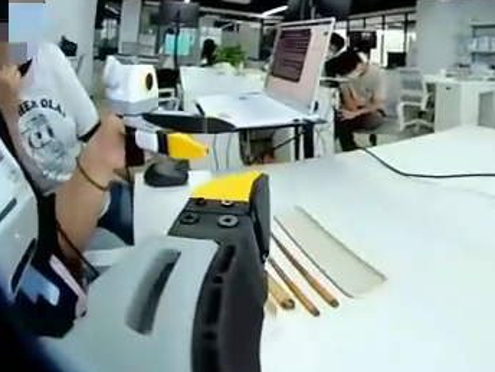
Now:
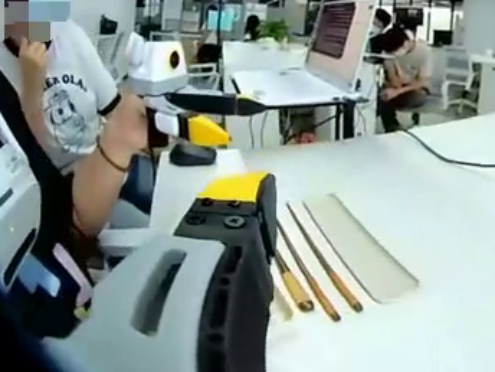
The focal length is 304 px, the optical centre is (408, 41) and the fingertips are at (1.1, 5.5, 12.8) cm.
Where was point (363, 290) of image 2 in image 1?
[336, 288]
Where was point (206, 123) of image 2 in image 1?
[184, 138]
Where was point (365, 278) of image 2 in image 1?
[336, 277]
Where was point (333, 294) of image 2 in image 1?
[310, 293]
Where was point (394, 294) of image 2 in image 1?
[364, 290]
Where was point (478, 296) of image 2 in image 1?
[443, 290]
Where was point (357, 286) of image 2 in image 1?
[331, 284]
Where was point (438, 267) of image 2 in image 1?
[403, 267]
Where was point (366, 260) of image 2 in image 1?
[336, 262]
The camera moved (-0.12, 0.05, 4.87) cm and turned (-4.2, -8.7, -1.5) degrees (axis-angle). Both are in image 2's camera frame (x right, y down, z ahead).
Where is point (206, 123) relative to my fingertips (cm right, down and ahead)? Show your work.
In image 1: (184, 138)
Lens distortion: too large to triangulate
Estimated depth ≈ 26.2 cm
Right of the camera ≈ -21.4 cm
Down from the camera ≈ 8.6 cm
Offset = (right, down, depth) − fingertips = (-21.4, 8.6, 26.2) − (1.1, 5.5, 12.8) = (-22.5, 3.1, 13.4) cm
Between the fingers? no
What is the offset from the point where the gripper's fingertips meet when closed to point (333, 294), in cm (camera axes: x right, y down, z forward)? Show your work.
In image 1: (310, 293)
Lens distortion: significant, but it mostly cancels in the depth
Corrected for the turn = (310, 293) rotated by (4.2, 8.7, 1.5) degrees = (357, 248)
Disparity in y = 248 − 294 = -46 px
Pixels from centre = 248 − 41 = 207 px
Depth = (focal length × move down − pixels from centre × move ahead) ÷ disparity = (304 × 0.05 − 207 × 4.87) ÷ (-46) = (15.2 − 1008.09) ÷ (-46) = -992.89 ÷ (-46) = 21.6 cm
Right of the camera ≈ -7.4 cm
Down from the camera ≈ 25.1 cm
Offset = (right, down, depth) − fingertips = (-7.4, 25.1, 21.6) − (1.1, 5.5, 12.8) = (-8.5, 19.6, 8.8) cm
Between the fingers? no
